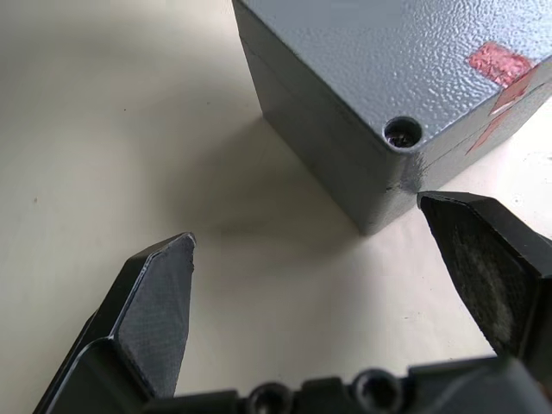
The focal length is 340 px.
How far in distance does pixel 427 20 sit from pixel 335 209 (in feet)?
0.22

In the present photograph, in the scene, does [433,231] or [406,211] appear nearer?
[433,231]

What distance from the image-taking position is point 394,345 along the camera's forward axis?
108 mm

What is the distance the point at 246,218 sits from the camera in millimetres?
127

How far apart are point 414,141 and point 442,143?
1.3 cm

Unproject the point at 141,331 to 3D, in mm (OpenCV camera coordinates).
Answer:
(-27, 25, 67)

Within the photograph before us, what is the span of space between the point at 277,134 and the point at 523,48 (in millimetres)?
85

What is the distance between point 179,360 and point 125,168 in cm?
9.1

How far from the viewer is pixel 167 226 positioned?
0.424 feet

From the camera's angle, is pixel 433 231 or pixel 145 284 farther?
pixel 433 231

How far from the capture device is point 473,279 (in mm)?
78

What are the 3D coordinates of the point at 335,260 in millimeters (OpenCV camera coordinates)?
(21, 19, 120)

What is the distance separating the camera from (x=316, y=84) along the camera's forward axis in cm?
8.3

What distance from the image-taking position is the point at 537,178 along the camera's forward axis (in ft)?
0.41

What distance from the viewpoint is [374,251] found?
12.1 cm

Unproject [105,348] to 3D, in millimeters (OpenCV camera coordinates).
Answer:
(-30, 25, 60)

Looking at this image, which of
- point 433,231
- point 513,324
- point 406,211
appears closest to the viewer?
point 513,324

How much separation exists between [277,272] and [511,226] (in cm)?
7.1

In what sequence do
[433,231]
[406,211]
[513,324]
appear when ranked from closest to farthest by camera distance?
[513,324]
[433,231]
[406,211]

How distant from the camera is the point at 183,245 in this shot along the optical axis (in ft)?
0.31

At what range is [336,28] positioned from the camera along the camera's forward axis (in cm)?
8.5

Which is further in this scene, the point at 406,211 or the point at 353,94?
the point at 406,211
